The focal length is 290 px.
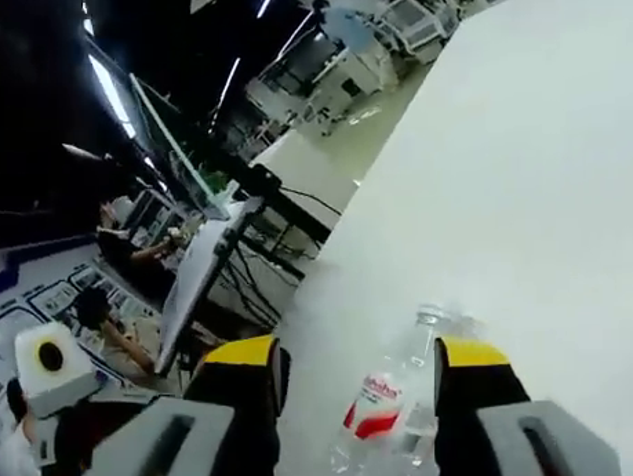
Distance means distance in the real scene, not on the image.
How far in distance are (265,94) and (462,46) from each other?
5.099 metres

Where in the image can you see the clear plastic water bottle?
(393, 418)

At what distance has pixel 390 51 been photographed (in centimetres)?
293.0

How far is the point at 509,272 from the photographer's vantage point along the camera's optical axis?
7.36 inches

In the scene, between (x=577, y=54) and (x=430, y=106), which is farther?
(x=430, y=106)

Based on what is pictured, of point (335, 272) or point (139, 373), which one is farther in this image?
point (139, 373)

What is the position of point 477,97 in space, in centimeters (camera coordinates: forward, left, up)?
(34.7, -23.8, 20.8)

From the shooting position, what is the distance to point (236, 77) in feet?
15.544

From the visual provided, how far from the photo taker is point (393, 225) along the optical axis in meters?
0.350

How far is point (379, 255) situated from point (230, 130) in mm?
5426

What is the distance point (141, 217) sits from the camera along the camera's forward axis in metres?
4.355

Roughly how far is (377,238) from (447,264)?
127mm

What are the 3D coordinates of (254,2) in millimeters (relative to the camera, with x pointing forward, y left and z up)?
(3532, 1173, 3800)

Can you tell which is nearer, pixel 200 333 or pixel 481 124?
pixel 481 124

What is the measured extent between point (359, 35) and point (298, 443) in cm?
350.1

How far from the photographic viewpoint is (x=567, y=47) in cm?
21.8

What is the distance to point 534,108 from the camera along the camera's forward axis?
0.239 metres

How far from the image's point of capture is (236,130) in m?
5.077
